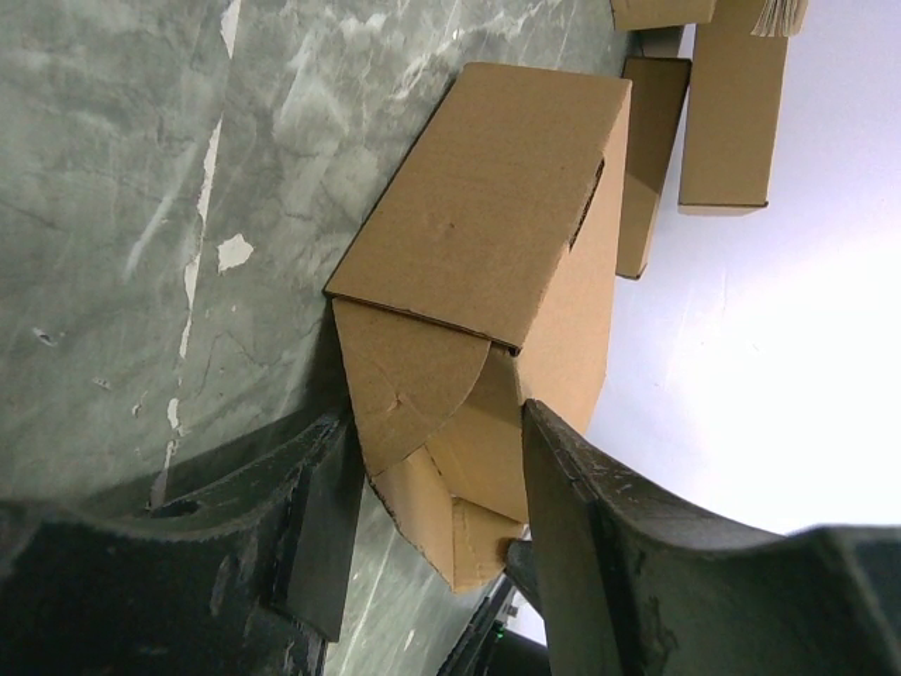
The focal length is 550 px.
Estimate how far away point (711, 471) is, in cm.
66.1
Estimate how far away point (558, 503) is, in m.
0.105
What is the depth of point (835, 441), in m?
0.613
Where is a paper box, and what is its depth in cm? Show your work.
Position in the image: (736, 73)
Endpoints: (689, 102), (777, 112)
Size in pixels = √((777 − 689)² + (112 − 102)²) = 89 px
Actual size ≈ 5.9 cm
Distance from the camera = focal length × actual size ÷ size in pixels = 550 × 5.9 ÷ 89 = 36.5 cm
